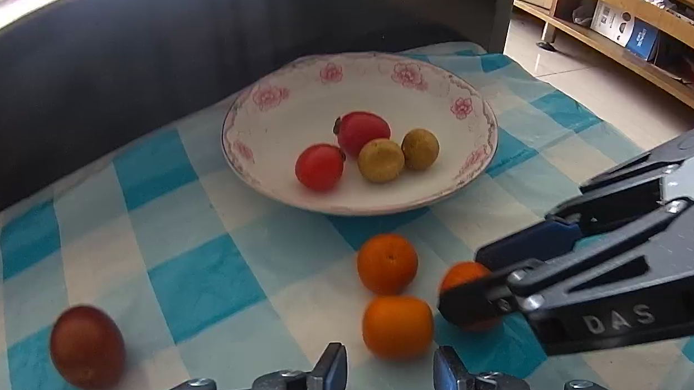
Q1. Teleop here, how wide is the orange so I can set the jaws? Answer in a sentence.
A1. My estimate is 3.1 cm.

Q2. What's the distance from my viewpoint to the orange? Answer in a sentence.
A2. The camera is 17.4 cm from the orange.

